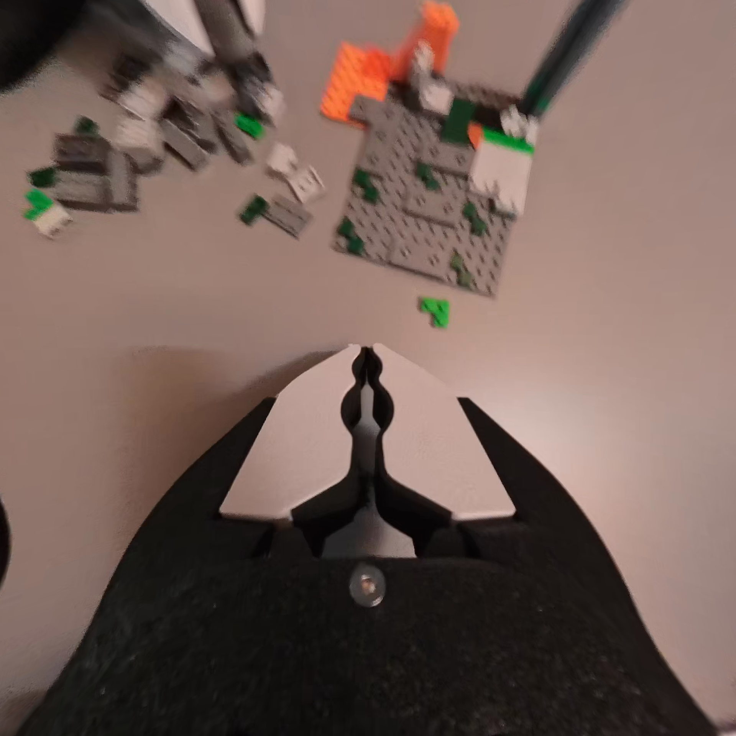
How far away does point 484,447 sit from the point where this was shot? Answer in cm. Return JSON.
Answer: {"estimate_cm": 8}
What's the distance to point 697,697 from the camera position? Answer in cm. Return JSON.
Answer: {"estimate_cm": 15}
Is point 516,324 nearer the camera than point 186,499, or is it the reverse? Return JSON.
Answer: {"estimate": "point 186,499"}
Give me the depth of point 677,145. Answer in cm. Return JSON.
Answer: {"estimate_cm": 20}
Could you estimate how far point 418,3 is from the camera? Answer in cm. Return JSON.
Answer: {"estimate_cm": 20}
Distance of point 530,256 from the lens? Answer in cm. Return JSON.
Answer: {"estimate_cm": 18}
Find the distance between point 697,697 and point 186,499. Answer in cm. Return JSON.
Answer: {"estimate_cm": 26}
